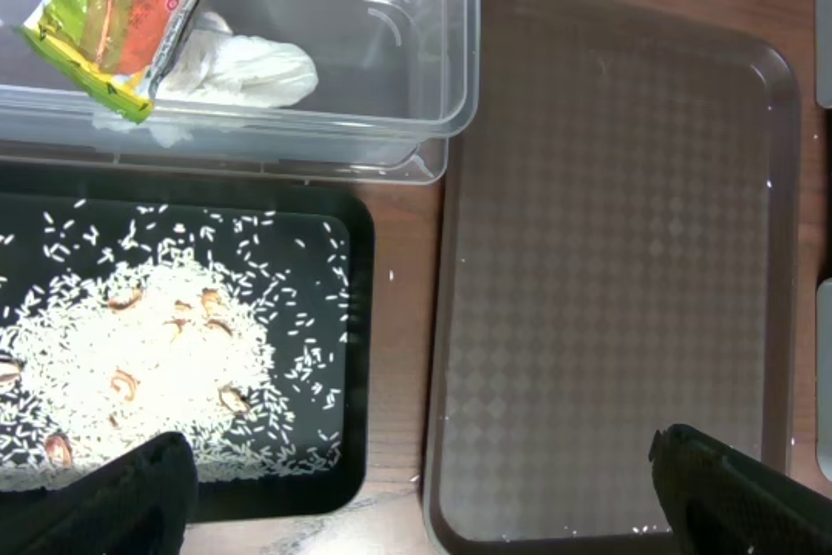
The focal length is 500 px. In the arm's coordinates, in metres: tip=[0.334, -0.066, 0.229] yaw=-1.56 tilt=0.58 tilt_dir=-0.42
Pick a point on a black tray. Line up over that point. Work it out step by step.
Black tray: at (10, 190)
Going straight down, the gripper lands at: (321, 352)
Gap right in the image ≈ -0.178 m
Gap up in the image ≈ 0.094 m
Image right, in the arm's axes = (cos(yaw), sin(yaw)) = (cos(-1.56), sin(-1.56)) = (0.011, -1.000)
Image up, in the arm's axes = (-sin(yaw), cos(yaw)) = (1.000, 0.011)
Move = gap right · image right + gap up · image up = -0.178 · (0.011, -1.000) + 0.094 · (1.000, 0.011) = (0.092, 0.179) m
New position = tip + move = (0.334, -0.066) + (0.092, 0.179) = (0.426, 0.113) m
Length of the move = √(0.092² + 0.179²) = 0.201 m
Lined up to begin with (within 0.02 m)? 0.201 ≥ 0.02, so no
